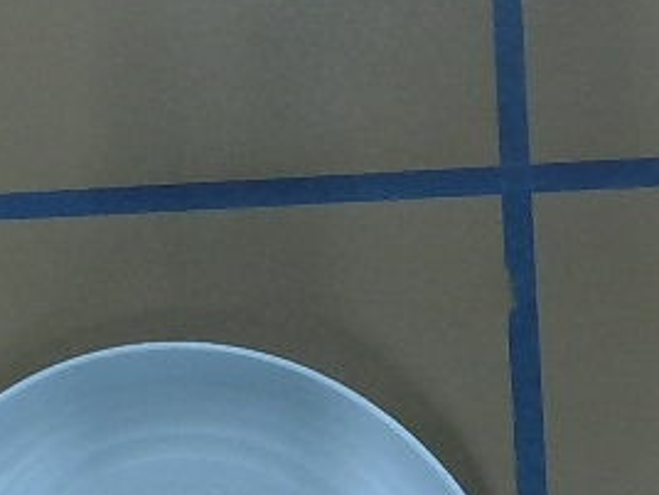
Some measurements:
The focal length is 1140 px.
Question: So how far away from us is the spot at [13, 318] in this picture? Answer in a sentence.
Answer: Its depth is about 41.6cm.

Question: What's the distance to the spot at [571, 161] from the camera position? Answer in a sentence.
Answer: The spot at [571, 161] sits about 41.1cm away.

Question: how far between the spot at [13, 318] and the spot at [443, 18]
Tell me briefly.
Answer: Close to 19.3cm.

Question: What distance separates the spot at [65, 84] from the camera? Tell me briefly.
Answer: Depth: 42.4cm.

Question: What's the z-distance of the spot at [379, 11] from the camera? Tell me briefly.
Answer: About 42.1cm from the camera.

